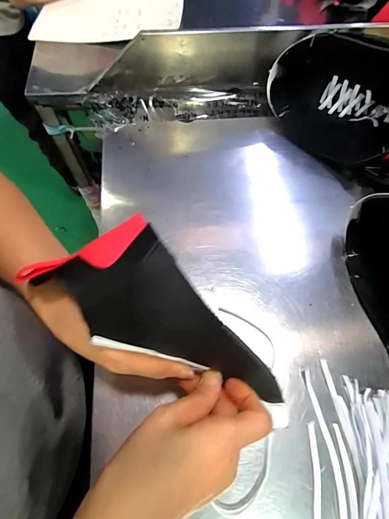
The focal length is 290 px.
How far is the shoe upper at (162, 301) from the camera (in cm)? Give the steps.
Edge pixels: (77, 250), (283, 402)
Physical size ≈ 18.1 cm
Size in the image = √((283 − 77)² + (402 − 250)²) = 256 px
Distance = focal length × physical size ÷ size in the image = 290 × 18.1 ÷ 256 = 20.5 cm
